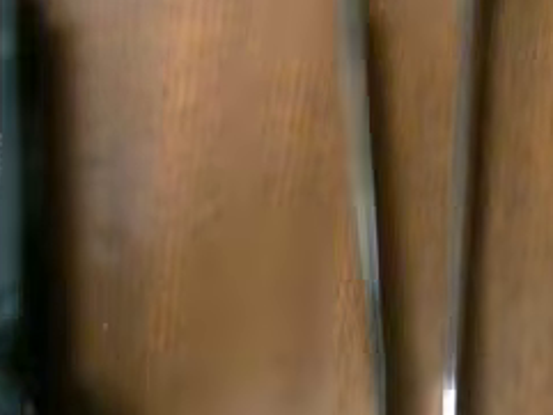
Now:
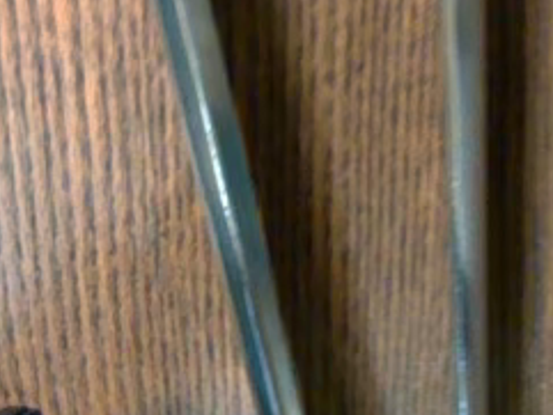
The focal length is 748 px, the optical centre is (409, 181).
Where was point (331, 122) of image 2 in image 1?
[402, 117]
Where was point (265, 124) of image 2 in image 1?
[372, 116]
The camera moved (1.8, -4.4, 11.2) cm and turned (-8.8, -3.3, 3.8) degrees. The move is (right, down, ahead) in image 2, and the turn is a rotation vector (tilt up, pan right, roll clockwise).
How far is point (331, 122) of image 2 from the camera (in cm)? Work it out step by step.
In image 1: (402, 117)
Lens distortion: small
With the camera's turn undone = (402, 117) rotated by (8.8, 3.3, -3.8) degrees = (437, -2)
Shift in y = -2 - 122 = -124 px
Pixels from centre = -2 - 181 = -183 px
Depth = (focal length · move down - pixels from centre · move ahead) / shift = (748 · (-4.4) - (-183) · 11.2) / (-124) = (-3291.2 - (-2049.6)) / (-124) = -1241.6 / (-124) = 10.0 cm
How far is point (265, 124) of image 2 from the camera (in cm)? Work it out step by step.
In image 1: (372, 116)
Lens distortion: small
With the camera's turn undone = (372, 116) rotated by (8.8, 3.3, -3.8) degrees = (407, -1)
Shift in x = 407 - 265 = 142 px
Pixels from centre = 407 - 409 = -2 px
Depth = (focal length · move right - pixels from centre · move ahead) / shift = (748 · 1.8 - (-2) · 11.2) / 142 = (1346.4 - (-22.4)) / 142 = 1368.8 / 142 = 9.6 cm
